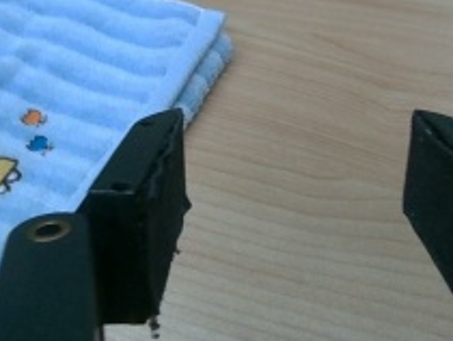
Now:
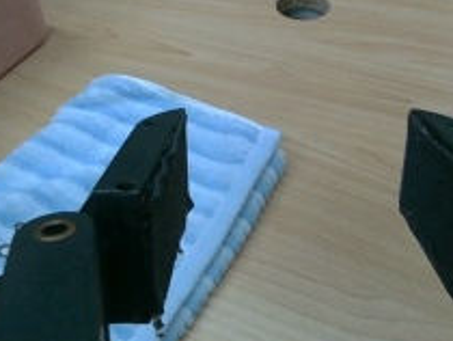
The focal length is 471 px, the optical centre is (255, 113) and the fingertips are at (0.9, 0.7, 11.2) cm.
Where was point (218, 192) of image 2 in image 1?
[152, 78]
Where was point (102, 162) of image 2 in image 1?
[15, 56]
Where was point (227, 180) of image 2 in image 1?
[163, 64]
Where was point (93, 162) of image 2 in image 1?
[4, 54]
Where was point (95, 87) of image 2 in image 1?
out of view
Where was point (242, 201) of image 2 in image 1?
[181, 84]
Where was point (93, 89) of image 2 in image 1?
out of view
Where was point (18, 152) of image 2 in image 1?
out of view
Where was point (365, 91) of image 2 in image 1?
out of view
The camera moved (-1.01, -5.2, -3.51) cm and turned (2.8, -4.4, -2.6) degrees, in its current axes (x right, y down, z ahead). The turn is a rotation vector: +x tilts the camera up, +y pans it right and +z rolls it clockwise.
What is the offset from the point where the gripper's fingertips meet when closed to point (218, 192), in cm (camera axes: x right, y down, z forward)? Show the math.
Match in image 1: (152, 78)
Lens distortion: small
Without the rotation = (152, 78) rotated by (-2.8, 4.4, 2.6) degrees = (191, 98)
Parallax in y = 98 - 192 = -94 px
Pixels from centre = 98 - 113 = -15 px
Depth = (focal length * move down - pixels from centre * move ahead) / parallax = (471 * (-5.2) - (-15) * (-3.51)) / (-94) = (-2449.2 - 52.65) / (-94) = -2501.85 / (-94) = 26.6 cm
Right of the camera = (x - centre x) * depth / focal length = (218 - 255) * 26.6 / 471 = -2.1 cm
Down from the camera = (y - centre y) * depth / focal length = (192 - 113) * 26.6 / 471 = 4.5 cm
Offset = (right, down, depth) - fingertips = (-2.1, 4.5, 26.6) - (0.9, 0.7, 11.2) = (-3.0, 3.8, 15.4) cm
Is that point where the fingertips would close? no
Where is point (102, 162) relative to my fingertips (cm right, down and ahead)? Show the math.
Match in image 1: (15, 56)
Lens distortion: small
Without the rotation = (15, 56) rotated by (-2.8, 4.4, 2.6) degrees = (62, 71)
Parallax in y = 71 - 162 = -91 px
Pixels from centre = 71 - 113 = -42 px
Depth = (focal length * move down - pixels from centre * move ahead) / parallax = (471 * (-5.2) - (-42) * (-3.51)) / (-91) = (-2449.2 - 147.42) / (-91) = -2596.62 / (-91) = 28.5 cm
Right of the camera = (x - centre x) * depth / focal length = (102 - 255) * 28.5 / 471 = -9.3 cm
Down from the camera = (y - centre y) * depth / focal length = (162 - 113) * 28.5 / 471 = 3.0 cm
Offset = (right, down, depth) - fingertips = (-9.3, 3.0, 28.5) - (0.9, 0.7, 11.2) = (-10.2, 2.3, 17.3) cm
Is that point where the fingertips would close? no
